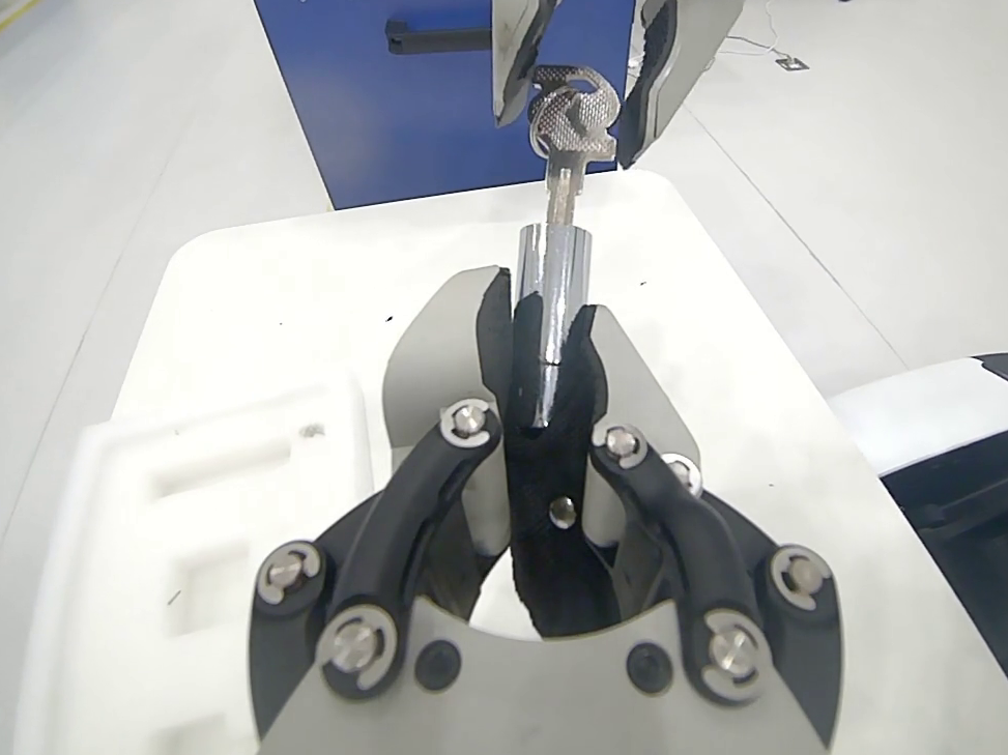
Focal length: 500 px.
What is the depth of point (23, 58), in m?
2.44
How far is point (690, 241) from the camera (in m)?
0.56
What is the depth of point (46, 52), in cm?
247.5
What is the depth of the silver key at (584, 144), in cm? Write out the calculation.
Real size: about 2.2 cm
Edges: (533, 144), (615, 144)
Apparent size = 615 - 533 = 82 px
Depth = focal length * real size / apparent size = 500 * 2.2 / 82 = 13.4 cm
